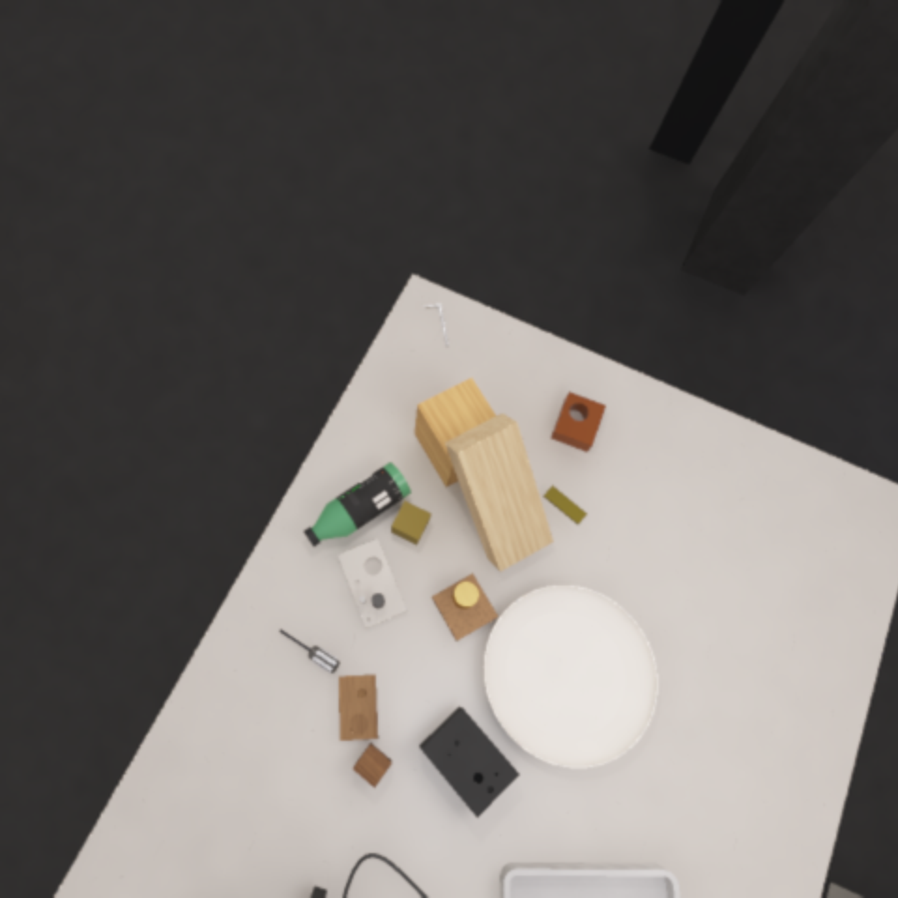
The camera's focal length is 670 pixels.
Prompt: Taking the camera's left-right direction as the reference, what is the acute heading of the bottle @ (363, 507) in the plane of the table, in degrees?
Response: ~37 degrees.

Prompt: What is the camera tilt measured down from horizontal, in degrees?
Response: ~70 degrees.

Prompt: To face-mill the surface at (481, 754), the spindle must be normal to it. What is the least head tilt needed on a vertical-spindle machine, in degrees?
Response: ~0 degrees.

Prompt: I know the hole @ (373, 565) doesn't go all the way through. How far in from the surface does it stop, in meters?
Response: ~0.012 meters.

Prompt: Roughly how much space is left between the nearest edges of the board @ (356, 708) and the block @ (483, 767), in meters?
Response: ~0.058 meters.

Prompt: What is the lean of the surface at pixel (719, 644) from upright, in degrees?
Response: ~90 degrees.

